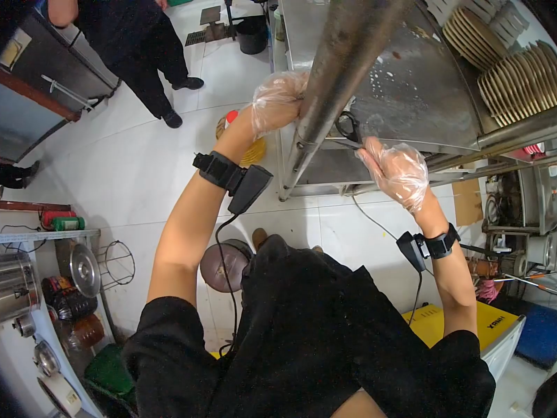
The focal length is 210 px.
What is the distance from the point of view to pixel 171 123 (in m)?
1.298

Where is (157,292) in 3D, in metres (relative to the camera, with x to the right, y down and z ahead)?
(-0.142, 0.096, 0.208)

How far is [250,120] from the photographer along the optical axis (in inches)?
9.90

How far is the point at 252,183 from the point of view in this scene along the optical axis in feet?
0.906

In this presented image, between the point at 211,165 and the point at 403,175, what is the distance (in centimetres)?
25.2

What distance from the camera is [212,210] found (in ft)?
0.895

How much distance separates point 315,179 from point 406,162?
19.11 inches

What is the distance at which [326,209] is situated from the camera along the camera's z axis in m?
1.353

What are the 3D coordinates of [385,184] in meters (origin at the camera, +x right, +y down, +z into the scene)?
(0.152, -0.036, 0.276)

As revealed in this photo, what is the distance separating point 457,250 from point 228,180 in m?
0.348

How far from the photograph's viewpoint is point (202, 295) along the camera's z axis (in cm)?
126.9

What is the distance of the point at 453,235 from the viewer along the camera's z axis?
24.0 cm

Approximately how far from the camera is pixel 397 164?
249 millimetres

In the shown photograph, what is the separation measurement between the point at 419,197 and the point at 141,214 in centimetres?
159.5

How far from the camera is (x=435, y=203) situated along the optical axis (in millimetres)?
259

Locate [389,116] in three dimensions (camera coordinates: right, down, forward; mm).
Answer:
(190, -162, 308)
